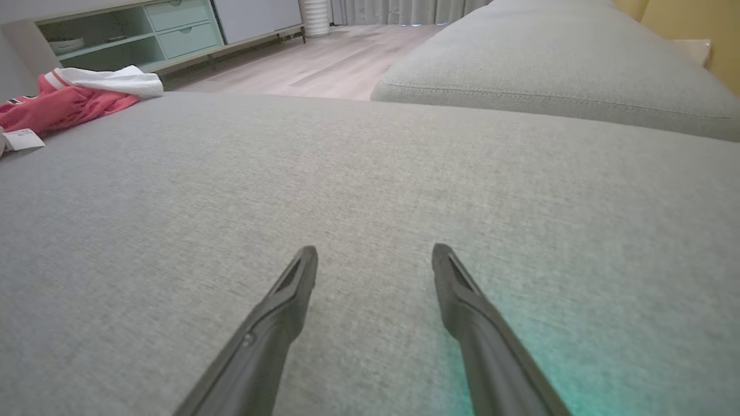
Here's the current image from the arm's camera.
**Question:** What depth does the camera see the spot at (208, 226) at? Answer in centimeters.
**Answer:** 14.5 cm

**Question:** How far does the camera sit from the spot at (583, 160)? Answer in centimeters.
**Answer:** 16.8 cm

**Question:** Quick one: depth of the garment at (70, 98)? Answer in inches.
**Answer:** 11.9 in

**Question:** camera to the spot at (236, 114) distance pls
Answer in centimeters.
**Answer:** 27.4 cm

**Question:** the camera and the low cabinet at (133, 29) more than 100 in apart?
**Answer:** no

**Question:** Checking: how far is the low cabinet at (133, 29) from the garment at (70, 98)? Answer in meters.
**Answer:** 1.997 m

